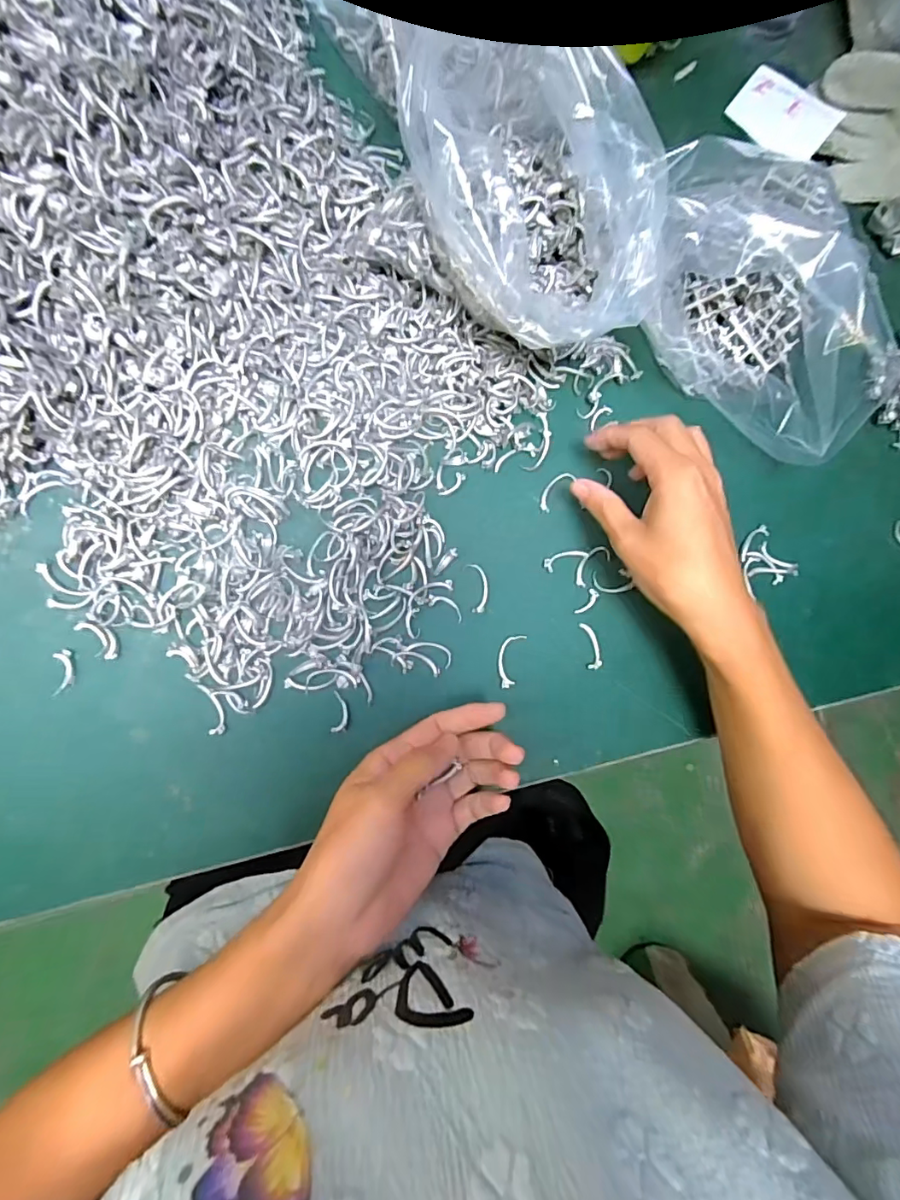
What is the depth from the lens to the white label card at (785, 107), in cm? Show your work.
Edge pixels: (738, 91), (824, 143)
Real span across the view ≈ 7.7 cm
Apparent span = sqrt((824 - 738)^2 + (143 - 91)^2) = 100 px
Focal length ≈ 520 px
Distance from the camera = focal length * real span / apparent span = 520 * 7.7 / 100 = 40.0 cm
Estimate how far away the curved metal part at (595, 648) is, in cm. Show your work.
Edge pixels: (586, 623), (595, 670)
Real span across the view ≈ 3.1 cm
Apparent span = sqrt((595 - 586)^2 + (670 - 623)^2) = 48 px
Distance from the camera = focal length * real span / apparent span = 520 * 3.1 / 48 = 33.6 cm
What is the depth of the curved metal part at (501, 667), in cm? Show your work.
Edge pixels: (516, 634), (502, 689)
Real span across the view ≈ 3.5 cm
Apparent span = sqrt((516 - 502)^2 + (689 - 634)^2) = 57 px
Distance from the camera = focal length * real span / apparent span = 520 * 3.5 / 57 = 31.9 cm
